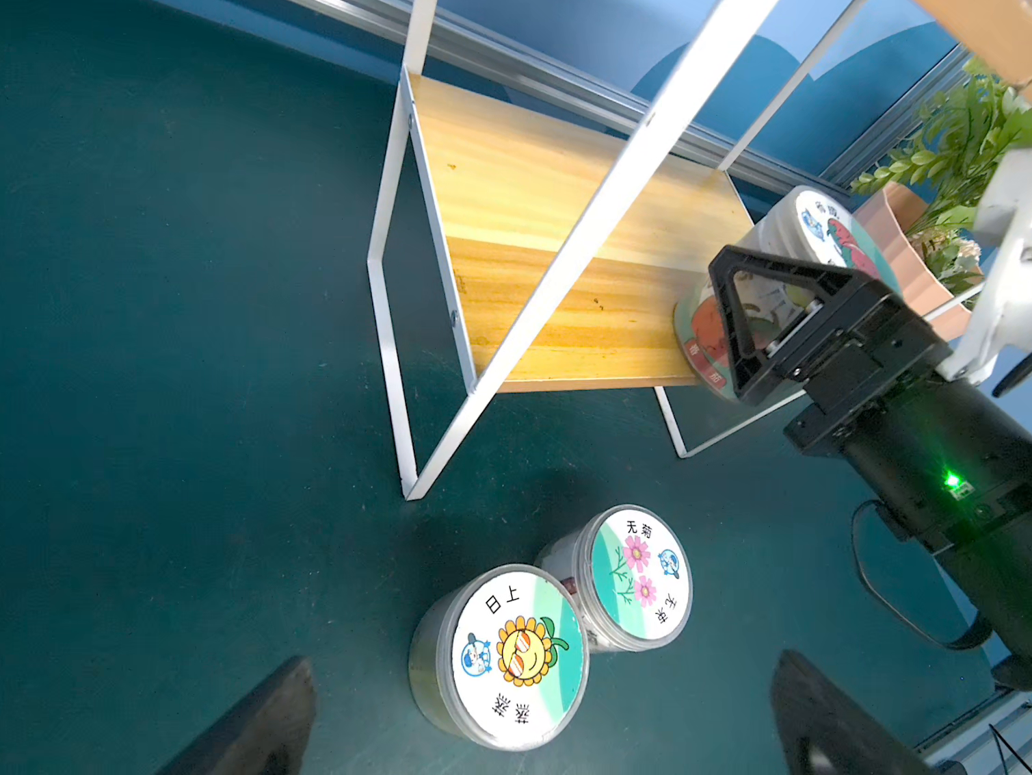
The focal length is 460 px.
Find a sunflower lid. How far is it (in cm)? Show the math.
Pixel: (518, 642)
Opposite edges: (453, 674), (584, 643)
Apparent size = sqrt((584 - 453)^2 + (674 - 643)^2) = 135 px
Actual size: about 7.2 cm
Distance from the camera = focal length * actual size / apparent size = 460 * 7.2 / 135 = 24.5 cm
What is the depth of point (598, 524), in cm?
28.6
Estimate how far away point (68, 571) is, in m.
0.231
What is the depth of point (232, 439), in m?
0.287
